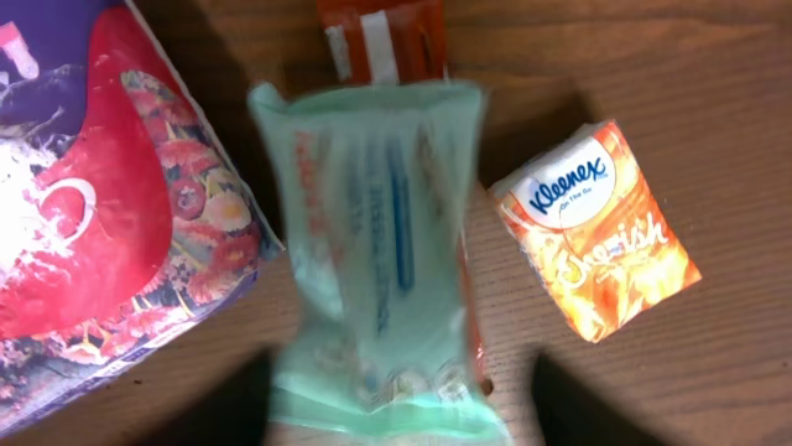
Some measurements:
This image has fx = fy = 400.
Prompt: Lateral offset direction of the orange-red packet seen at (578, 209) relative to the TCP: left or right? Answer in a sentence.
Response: For alignment with the orange-red packet seen at (578, 209), the direction of travel is right.

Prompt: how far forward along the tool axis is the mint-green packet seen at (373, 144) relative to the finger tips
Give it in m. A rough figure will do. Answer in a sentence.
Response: Along the gripper's pointing direction, the mint-green packet seen at (373, 144) lies ahead of the fingertips by 0.05m.

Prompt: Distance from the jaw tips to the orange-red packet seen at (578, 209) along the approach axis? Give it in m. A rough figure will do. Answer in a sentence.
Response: Depth-wise, along the approach, the orange-red packet seen at (578, 209) lies in front of the fingers by 0.06m.

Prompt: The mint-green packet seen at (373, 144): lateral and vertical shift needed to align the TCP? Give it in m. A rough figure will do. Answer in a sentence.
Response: For the TCP to aim directly at the mint-green packet seen at (373, 144), the required in-plane correction is 0.01m to the left and 0.04m up.

